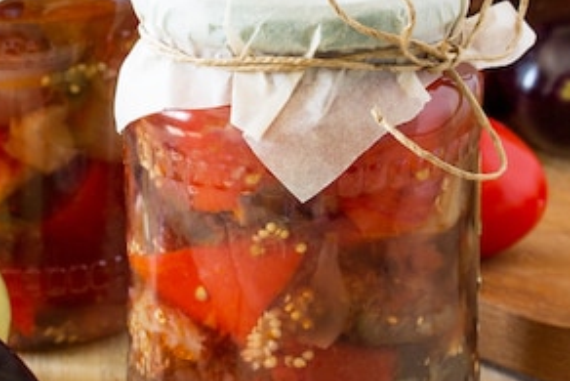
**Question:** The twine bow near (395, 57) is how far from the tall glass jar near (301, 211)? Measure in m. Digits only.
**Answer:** 0.045

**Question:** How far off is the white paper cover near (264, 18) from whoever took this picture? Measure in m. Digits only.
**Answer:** 0.768

